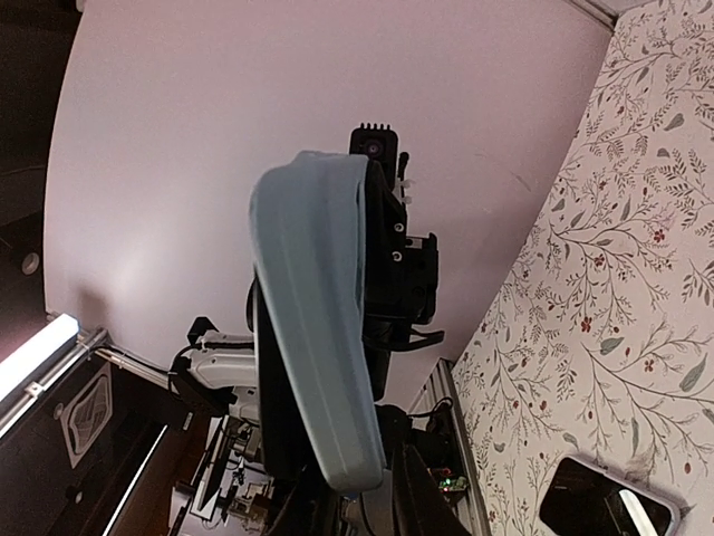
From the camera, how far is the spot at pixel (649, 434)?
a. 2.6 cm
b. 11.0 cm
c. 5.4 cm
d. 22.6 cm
d

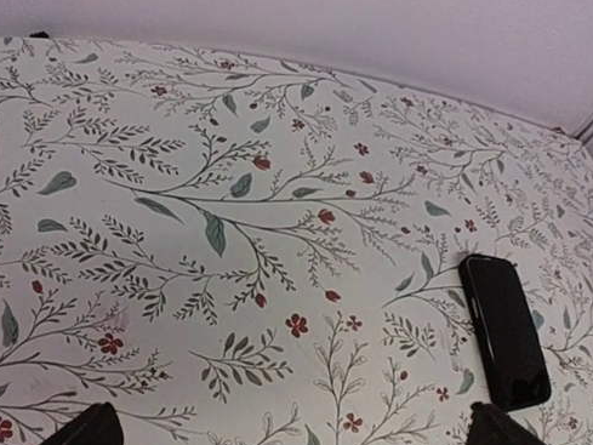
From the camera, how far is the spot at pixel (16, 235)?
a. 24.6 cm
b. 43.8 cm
a

